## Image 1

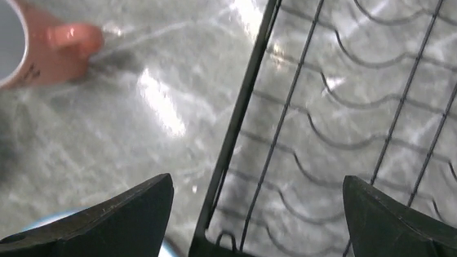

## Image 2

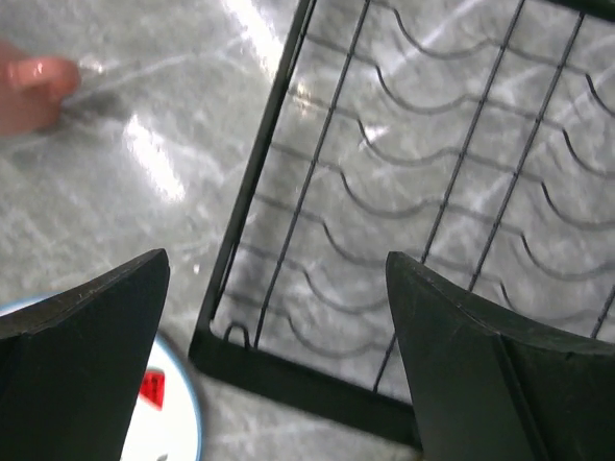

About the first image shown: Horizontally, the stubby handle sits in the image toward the left.
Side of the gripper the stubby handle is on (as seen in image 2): left
